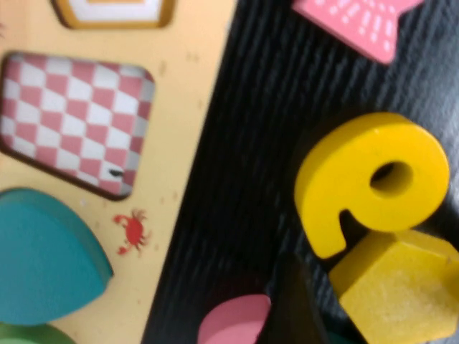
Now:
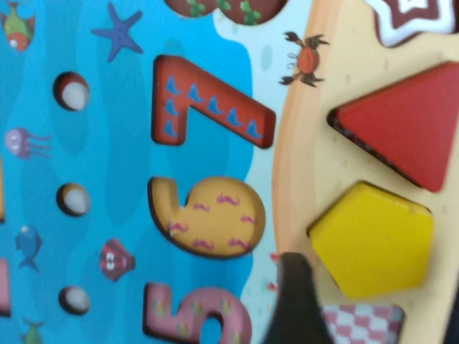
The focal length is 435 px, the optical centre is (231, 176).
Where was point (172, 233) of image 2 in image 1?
out of view
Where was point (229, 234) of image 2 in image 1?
out of view
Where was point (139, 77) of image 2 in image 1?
out of view
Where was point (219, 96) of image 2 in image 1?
out of view
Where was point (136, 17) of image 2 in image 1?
out of view
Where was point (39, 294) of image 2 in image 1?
out of view
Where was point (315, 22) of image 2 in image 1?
out of view
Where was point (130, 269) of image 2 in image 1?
out of view
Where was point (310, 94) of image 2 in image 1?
out of view
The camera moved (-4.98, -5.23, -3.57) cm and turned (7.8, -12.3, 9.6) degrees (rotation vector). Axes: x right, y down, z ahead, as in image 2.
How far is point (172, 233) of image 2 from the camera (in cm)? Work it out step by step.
Match in image 1: out of view, so can't triangulate
Estimated depth ≈ 14.4 cm
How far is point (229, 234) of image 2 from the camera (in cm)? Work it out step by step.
Match in image 1: out of view, so can't triangulate
Estimated depth ≈ 14.2 cm
